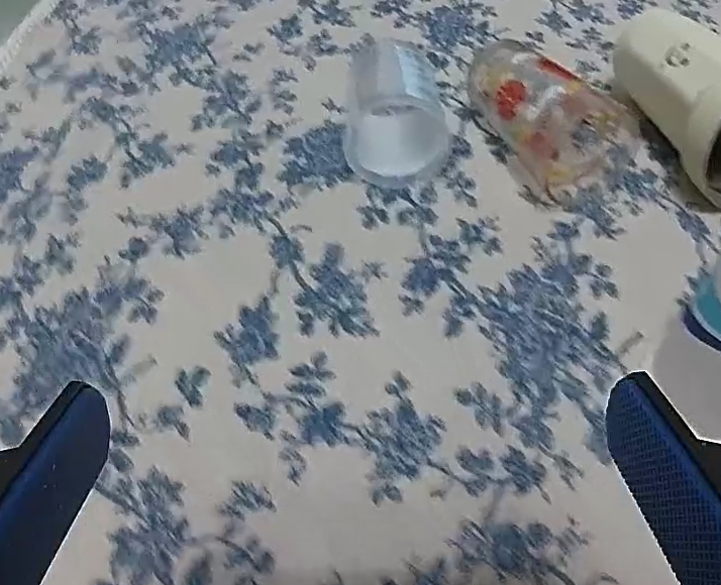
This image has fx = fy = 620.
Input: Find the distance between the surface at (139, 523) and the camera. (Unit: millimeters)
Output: Maybe 230 millimeters.
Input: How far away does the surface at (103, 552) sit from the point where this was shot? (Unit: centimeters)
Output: Its depth is about 22.1 centimeters.
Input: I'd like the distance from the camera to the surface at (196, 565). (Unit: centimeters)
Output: Roughly 22.0 centimeters from the viewpoint.
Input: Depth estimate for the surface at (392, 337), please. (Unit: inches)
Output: 11.3 inches or so.
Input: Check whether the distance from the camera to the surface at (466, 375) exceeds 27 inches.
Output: Nope.
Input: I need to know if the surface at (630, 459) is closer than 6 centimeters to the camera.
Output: Nope.
